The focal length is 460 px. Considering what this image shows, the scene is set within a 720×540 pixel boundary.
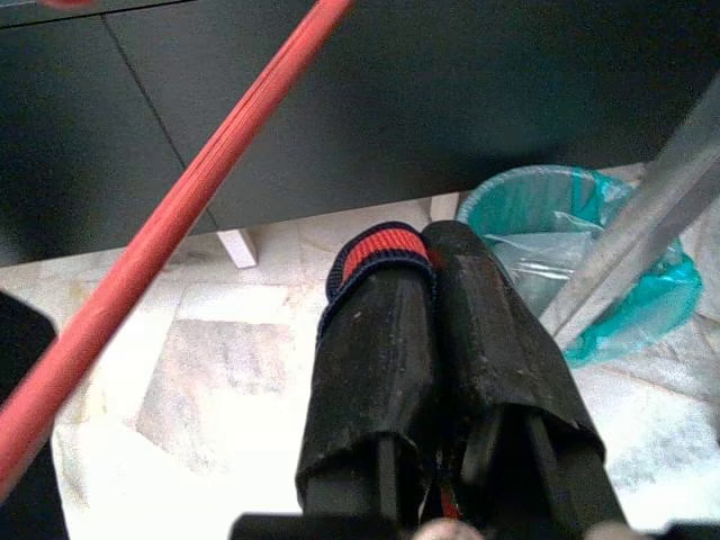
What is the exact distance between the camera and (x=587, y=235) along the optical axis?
0.579 m

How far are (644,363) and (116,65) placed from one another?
0.843m

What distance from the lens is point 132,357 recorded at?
31.34 inches

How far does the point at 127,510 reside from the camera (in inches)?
26.47

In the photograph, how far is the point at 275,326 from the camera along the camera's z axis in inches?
31.66

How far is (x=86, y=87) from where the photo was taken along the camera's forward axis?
436 mm

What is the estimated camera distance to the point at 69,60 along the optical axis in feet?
1.352

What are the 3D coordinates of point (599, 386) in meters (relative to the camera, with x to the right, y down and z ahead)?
(0.387, 0.199, 0.735)

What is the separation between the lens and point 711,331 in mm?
762

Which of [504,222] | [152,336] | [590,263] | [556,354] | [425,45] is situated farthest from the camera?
[152,336]

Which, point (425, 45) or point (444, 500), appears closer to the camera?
point (444, 500)

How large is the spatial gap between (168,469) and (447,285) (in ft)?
2.508

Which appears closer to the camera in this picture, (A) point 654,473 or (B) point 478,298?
(B) point 478,298

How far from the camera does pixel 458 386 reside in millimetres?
59

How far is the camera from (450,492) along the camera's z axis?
6.5 cm

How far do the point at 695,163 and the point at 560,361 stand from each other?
201 millimetres

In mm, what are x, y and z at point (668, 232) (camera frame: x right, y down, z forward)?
(163, -17, 239)

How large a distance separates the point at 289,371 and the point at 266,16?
1.763ft

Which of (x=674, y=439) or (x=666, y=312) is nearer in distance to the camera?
(x=666, y=312)

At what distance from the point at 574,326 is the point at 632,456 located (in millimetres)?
495

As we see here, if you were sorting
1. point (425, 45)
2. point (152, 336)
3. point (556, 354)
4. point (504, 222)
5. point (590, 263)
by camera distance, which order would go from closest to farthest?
point (556, 354)
point (590, 263)
point (425, 45)
point (504, 222)
point (152, 336)

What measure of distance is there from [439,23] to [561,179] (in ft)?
0.926

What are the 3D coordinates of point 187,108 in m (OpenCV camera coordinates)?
(-0.179, -0.161, 0.472)
